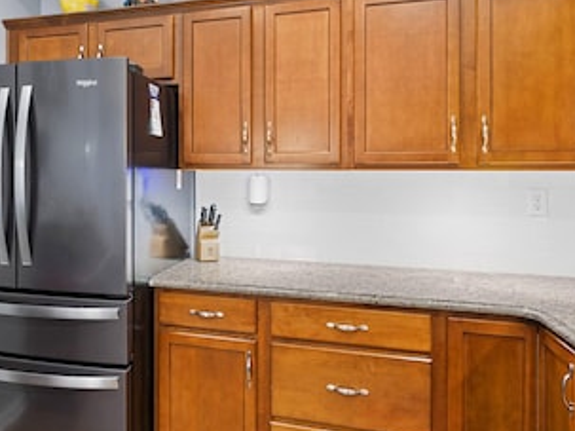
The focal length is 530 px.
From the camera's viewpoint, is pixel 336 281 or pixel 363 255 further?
pixel 363 255

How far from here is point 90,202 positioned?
1.93m

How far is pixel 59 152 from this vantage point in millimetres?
1938

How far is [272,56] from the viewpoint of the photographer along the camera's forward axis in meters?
2.40

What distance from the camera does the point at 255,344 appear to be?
2.12 metres

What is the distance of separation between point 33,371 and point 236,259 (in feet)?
3.70

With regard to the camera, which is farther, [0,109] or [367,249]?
[367,249]

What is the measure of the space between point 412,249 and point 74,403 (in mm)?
1638

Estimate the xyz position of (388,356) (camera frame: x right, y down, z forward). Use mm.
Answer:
(345, 510, 2052)

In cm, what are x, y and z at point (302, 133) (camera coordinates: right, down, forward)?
(5, -36, 240)

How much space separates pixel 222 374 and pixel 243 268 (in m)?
0.52

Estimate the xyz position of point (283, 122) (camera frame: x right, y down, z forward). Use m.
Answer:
(-0.03, -0.42, 2.41)

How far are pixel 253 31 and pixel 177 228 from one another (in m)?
0.97

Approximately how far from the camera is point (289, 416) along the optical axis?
6.94ft

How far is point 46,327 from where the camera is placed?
196 centimetres

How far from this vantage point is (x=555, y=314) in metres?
1.89

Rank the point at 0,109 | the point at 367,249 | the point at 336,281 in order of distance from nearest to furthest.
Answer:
the point at 0,109 < the point at 336,281 < the point at 367,249

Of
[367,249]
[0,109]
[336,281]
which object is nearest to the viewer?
[0,109]

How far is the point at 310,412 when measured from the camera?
6.89 feet

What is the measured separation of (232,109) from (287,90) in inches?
10.3

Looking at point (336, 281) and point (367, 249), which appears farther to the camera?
point (367, 249)

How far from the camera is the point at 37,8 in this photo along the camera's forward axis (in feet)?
9.39

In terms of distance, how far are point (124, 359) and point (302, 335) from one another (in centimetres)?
69
